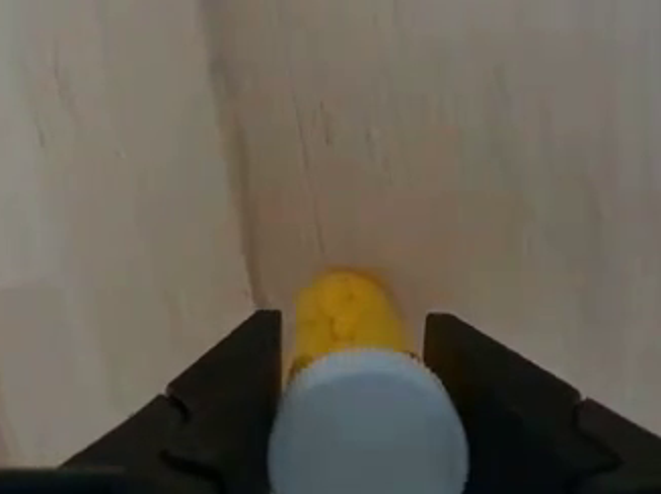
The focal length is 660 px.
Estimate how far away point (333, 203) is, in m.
0.141
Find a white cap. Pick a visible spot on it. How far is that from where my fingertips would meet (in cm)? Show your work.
Where the fingertips would meet: pixel (362, 352), depth ≈ 11.0 cm
White cap: pixel (365, 440), depth ≈ 8.4 cm
Ahead = object depth − fingertip depth = 8.4 − 11.0 = -2.6 cm
Right of the fingertips ≈ -0.2 cm
Down from the fingertips ≈ 0.7 cm
Total distance = √(ahead² + right² + down²) = √((-2.6)² + (-0.2)² + 0.7²) = 2.7 cm
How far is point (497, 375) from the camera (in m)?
0.081
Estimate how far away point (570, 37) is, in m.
0.128
